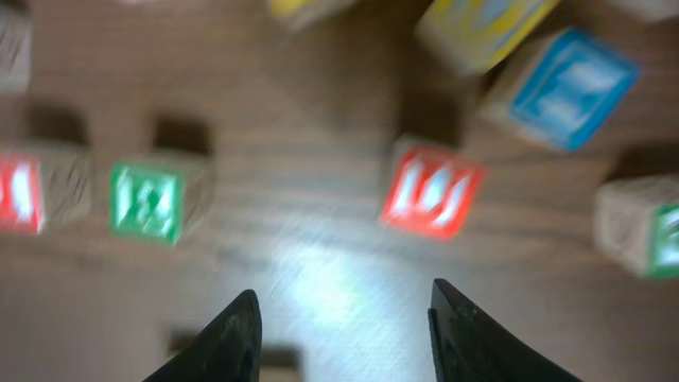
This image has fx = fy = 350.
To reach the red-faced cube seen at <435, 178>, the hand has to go right.
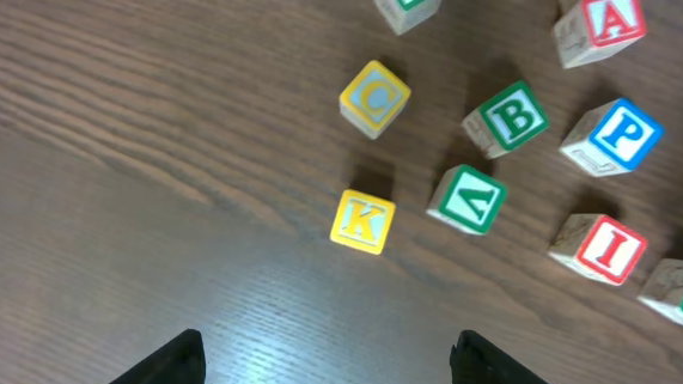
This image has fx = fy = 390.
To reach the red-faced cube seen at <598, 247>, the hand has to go right.
